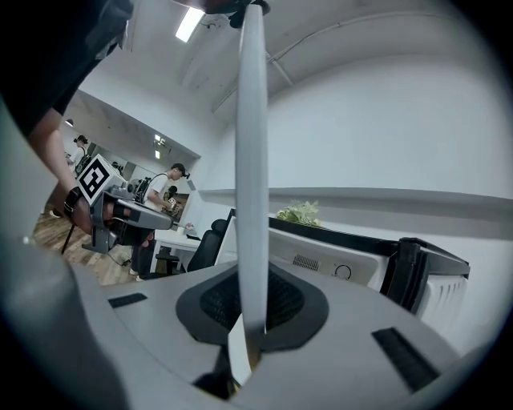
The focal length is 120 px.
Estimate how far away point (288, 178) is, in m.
0.759
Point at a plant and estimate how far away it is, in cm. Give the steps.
Location: (298, 212)
Edges: (277, 212), (315, 213)
Span in pixels = √((315 − 277)² + (213 − 212)²) = 38 px
Real span ≈ 14.2 cm
Distance from the camera = focal length × real span / span in pixels = 120 × 14.2 / 38 = 44.8 cm
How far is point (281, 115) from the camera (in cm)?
108.9
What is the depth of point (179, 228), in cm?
149.1
